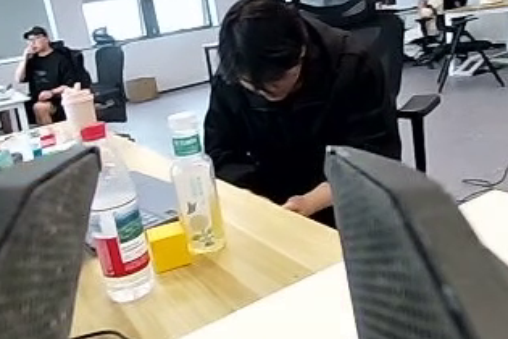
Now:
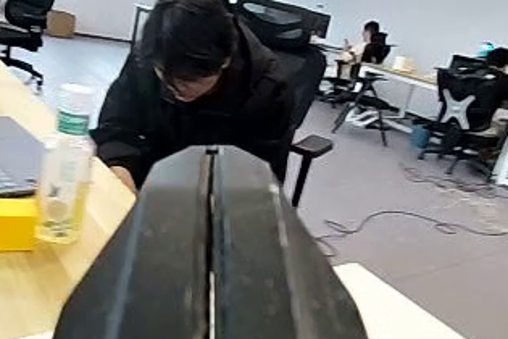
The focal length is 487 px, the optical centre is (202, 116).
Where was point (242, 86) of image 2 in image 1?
[325, 70]
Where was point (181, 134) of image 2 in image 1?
[283, 137]
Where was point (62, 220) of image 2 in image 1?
[205, 231]
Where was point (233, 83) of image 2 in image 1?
[315, 71]
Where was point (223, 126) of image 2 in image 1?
[320, 114]
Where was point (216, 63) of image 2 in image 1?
[295, 54]
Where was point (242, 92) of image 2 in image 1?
[327, 77]
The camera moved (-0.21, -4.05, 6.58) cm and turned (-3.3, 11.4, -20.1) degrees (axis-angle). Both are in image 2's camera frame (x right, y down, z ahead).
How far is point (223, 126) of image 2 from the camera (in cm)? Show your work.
Same point in image 1: (320, 114)
Lens distortion: small
Without the rotation = (320, 114) rotated by (3.3, -11.4, 20.1) degrees = (221, 110)
Shift in y = 110 − 126 = -16 px
Pixels from centre = 110 − 116 = -6 px
Depth = (focal length × move down − pixels from centre × move ahead) / shift = (487 × (-4.05) − (-6) × 6.58) / (-16) = (-1972.35 − (-39.48)) / (-16) = -1932.87 / (-16) = 120.8 cm
